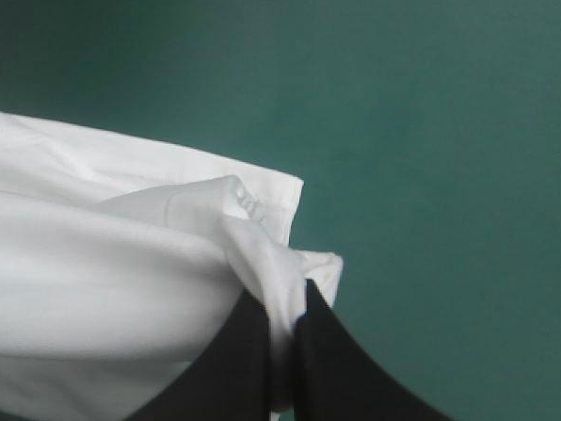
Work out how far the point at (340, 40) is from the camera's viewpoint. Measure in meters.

0.31 m.

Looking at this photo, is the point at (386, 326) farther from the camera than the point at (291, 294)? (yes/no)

Yes.

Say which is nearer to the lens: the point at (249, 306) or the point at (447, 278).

The point at (249, 306).

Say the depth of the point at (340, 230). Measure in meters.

0.29 m.

